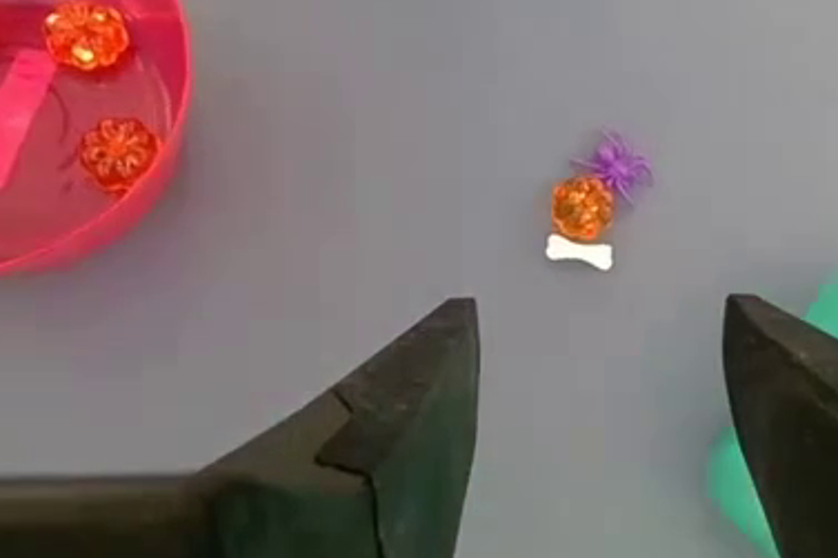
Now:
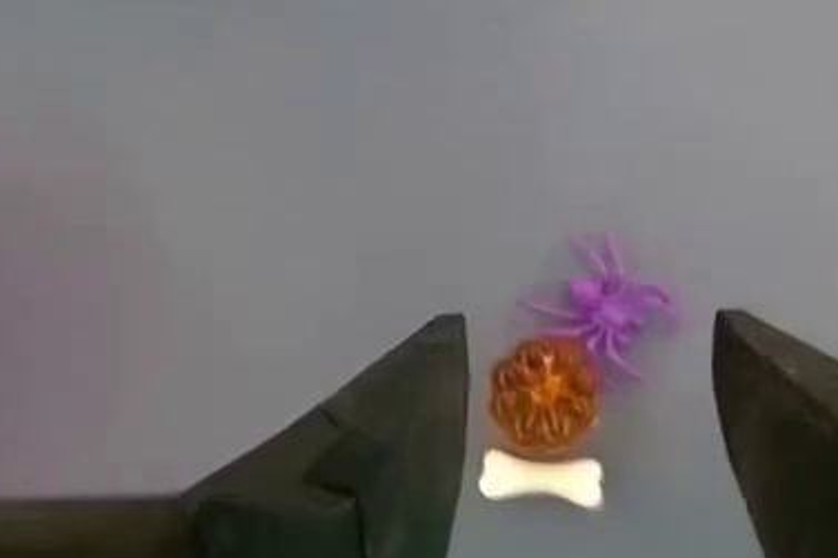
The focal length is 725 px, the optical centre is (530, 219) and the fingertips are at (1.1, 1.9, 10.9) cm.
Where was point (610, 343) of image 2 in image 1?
[618, 184]
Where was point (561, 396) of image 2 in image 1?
[591, 207]
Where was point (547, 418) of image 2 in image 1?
[583, 218]
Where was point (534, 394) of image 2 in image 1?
[577, 204]
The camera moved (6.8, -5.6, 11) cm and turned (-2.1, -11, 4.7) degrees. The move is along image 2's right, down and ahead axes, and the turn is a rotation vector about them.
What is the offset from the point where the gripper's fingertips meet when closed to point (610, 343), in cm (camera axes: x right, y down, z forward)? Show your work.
Match in image 1: (618, 184)
Lens distortion: small
Without the rotation = (618, 184) rotated by (2.1, 11, -4.7) degrees = (760, 142)
Shift in y = 142 - 343 = -201 px
Pixels from centre = 142 - 219 = -77 px
Depth = (focal length * move down - pixels from centre * move ahead) / shift = (725 * (-5.6) - (-77) * 11) / (-201) = (-4060 - (-847)) / (-201) = -3213 / (-201) = 16.0 cm
Right of the camera = (x - centre x) * depth / focal length = (610 - 530) * 16.0 / 725 = 1.8 cm
Down from the camera = (y - centre y) * depth / focal length = (343 - 219) * 16.0 / 725 = 2.7 cm
Offset = (right, down, depth) - fingertips = (1.8, 2.7, 16.0) - (1.1, 1.9, 10.9) = (0.7, 0.8, 5.1) cm
Between the fingers? no
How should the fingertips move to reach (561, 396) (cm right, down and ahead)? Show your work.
Match in image 1: (591, 207)
Lens distortion: small
Without the rotation = (591, 207) rotated by (2.1, 11, -4.7) degrees = (733, 168)
Shift in y = 168 - 396 = -228 px
Pixels from centre = 168 - 219 = -51 px
Depth = (focal length * move down - pixels from centre * move ahead) / shift = (725 * (-5.6) - (-51) * 11) / (-228) = (-4060 - (-561)) / (-228) = -3499 / (-228) = 15.3 cm
Right of the camera = (x - centre x) * depth / focal length = (561 - 530) * 15.3 / 725 = 0.7 cm
Down from the camera = (y - centre y) * depth / focal length = (396 - 219) * 15.3 / 725 = 3.7 cm
Offset = (right, down, depth) - fingertips = (0.7, 3.7, 15.3) - (1.1, 1.9, 10.9) = (-0.4, 1.8, 4.4) cm
Between the fingers? no
